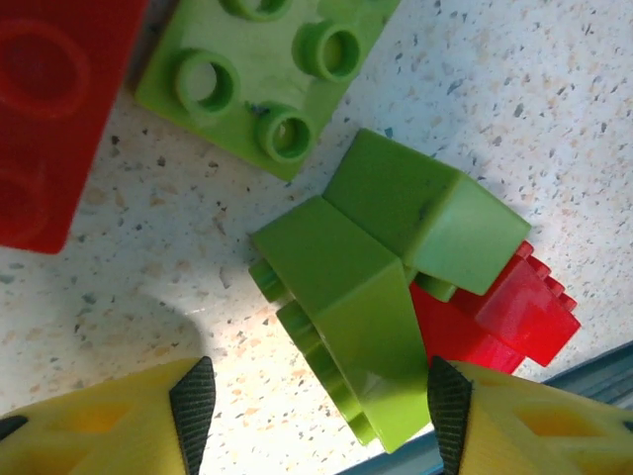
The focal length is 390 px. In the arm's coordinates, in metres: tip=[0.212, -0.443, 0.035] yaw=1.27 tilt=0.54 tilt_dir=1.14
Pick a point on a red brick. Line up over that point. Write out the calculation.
Red brick: pixel (514, 317)
Going straight down, the gripper lands at: (321, 378)
Gap right in the picture ≈ 0.050 m
Gap up in the picture ≈ 0.006 m
Picture right, in the arm's axes = (cos(yaw), sin(yaw)) = (cos(1.27), sin(1.27)) = (0.296, 0.955)
Picture up, in the arm's axes = (-sin(yaw), cos(yaw)) = (-0.955, 0.296)
Move = gap right * picture right + gap up * picture up = 0.050 * (0.296, 0.955) + 0.006 * (-0.955, 0.296) = (0.009, 0.050) m
New position = tip + move = (0.212, -0.443) + (0.009, 0.050) = (0.221, -0.393) m
Distance to move = sqrt(0.009^2 + 0.050^2) = 0.051 m
Already lined up (within 0.02 m)? 0.051 >= 0.02, so no
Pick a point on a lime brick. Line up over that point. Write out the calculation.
Lime brick: pixel (346, 317)
Going straight down, the gripper lands at: (321, 378)
Gap right in the picture ≈ -0.002 m
Gap up in the picture ≈ 0.029 m
Picture right, in the arm's axes = (cos(yaw), sin(yaw)) = (cos(1.27), sin(1.27)) = (0.296, 0.955)
Picture up, in the arm's axes = (-sin(yaw), cos(yaw)) = (-0.955, 0.296)
Move = gap right * picture right + gap up * picture up = -0.002 * (0.296, 0.955) + 0.029 * (-0.955, 0.296) = (-0.028, 0.007) m
New position = tip + move = (0.212, -0.443) + (-0.028, 0.007) = (0.184, -0.436) m
Distance to move = sqrt((-0.028)^2 + 0.007^2) = 0.029 m
Already lined up (within 0.02 m)? 0.029 >= 0.02, so no
